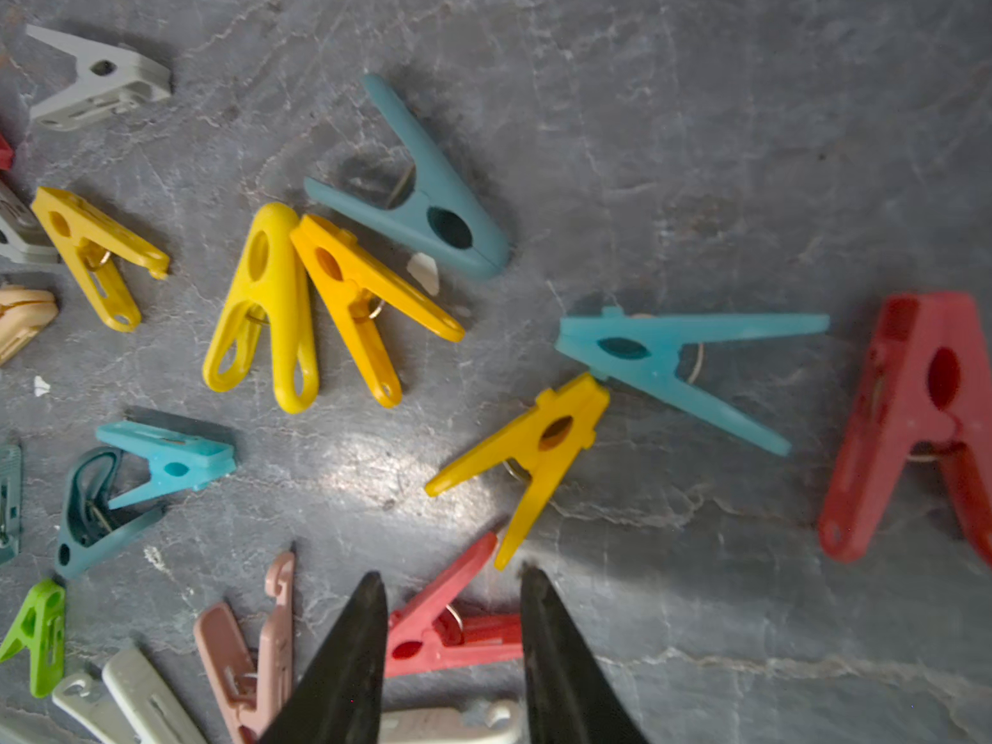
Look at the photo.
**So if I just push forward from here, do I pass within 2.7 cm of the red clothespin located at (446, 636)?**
no

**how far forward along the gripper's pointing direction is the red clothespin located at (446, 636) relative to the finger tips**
around 0.7 in

